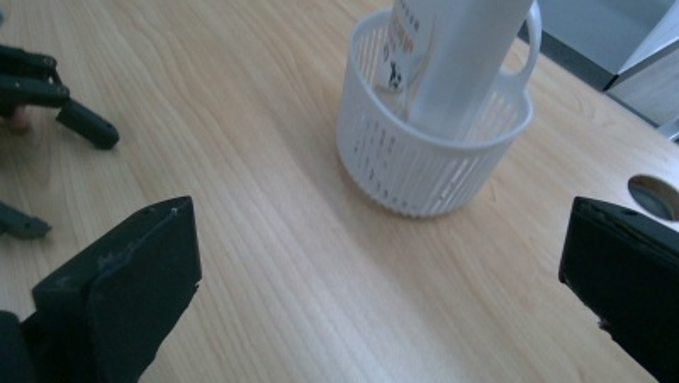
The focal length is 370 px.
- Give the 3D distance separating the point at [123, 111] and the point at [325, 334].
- approximately 251 millimetres
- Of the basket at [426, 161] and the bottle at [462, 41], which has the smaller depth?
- the bottle
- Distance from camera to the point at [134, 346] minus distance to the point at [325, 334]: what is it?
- approximately -157 millimetres
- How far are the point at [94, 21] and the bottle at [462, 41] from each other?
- approximately 396 millimetres
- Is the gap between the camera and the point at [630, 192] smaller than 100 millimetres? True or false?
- false
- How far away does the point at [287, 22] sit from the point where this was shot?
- approximately 416 millimetres
